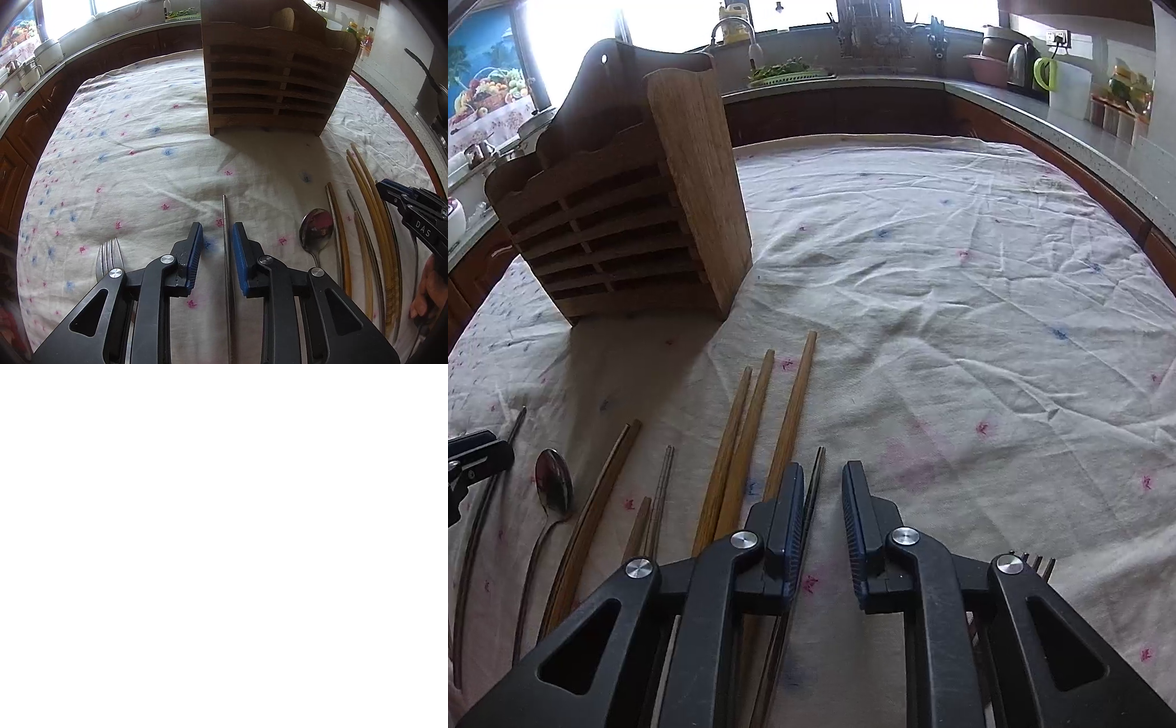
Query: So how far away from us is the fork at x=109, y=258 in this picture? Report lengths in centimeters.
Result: roughly 10.8 cm
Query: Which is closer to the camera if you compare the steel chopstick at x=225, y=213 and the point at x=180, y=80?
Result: the steel chopstick at x=225, y=213
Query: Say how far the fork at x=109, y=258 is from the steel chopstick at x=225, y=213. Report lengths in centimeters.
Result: roughly 10.0 cm
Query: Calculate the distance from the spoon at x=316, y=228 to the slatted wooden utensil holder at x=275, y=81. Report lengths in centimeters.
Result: roughly 12.6 cm
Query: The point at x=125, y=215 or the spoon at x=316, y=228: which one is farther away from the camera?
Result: the point at x=125, y=215
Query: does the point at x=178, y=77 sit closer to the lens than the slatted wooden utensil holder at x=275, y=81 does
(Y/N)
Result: N
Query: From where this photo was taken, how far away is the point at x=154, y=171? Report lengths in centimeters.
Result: roughly 15.3 cm
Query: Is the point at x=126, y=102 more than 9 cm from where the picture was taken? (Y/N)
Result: Y
